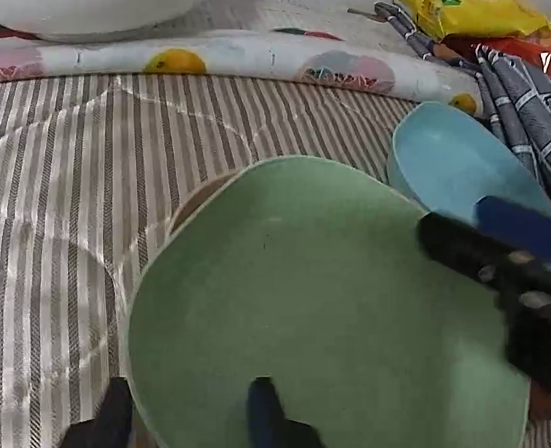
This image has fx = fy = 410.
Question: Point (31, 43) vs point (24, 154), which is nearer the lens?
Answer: The nearer one is point (24, 154).

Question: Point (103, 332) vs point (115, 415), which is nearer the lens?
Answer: The nearer one is point (115, 415).

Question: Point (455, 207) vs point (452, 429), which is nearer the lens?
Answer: The nearer one is point (452, 429).

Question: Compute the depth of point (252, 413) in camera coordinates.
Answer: Roughly 9.8 cm.

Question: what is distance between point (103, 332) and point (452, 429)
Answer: Estimated: 14.6 cm.

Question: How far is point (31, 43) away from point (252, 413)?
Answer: Straight line: 25.1 cm.

